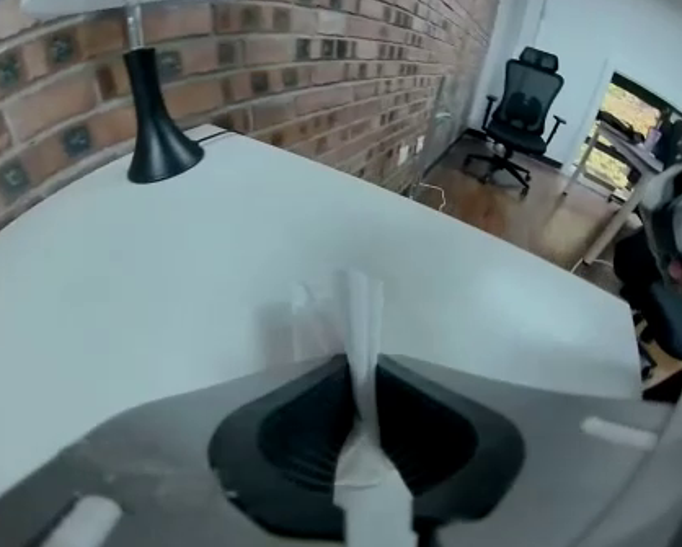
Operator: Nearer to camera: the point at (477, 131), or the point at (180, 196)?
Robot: The point at (180, 196)
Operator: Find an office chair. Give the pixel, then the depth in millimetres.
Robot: (527, 103), 1393 millimeters
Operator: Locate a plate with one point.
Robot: Not in view
